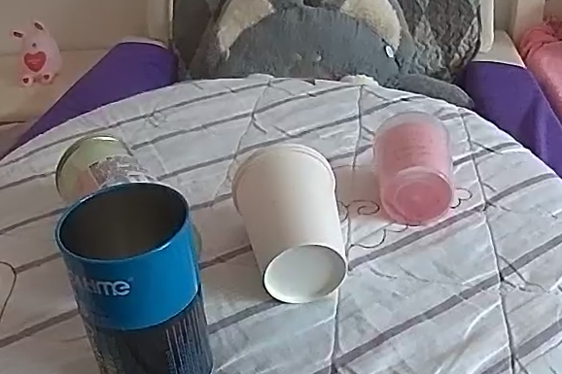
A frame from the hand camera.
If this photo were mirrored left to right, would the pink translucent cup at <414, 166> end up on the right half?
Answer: no
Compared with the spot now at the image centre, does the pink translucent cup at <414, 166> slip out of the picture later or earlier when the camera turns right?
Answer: later
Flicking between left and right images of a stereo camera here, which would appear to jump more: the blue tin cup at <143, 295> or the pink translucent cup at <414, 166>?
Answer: the blue tin cup
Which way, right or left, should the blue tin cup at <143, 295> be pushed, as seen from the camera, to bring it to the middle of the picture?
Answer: right
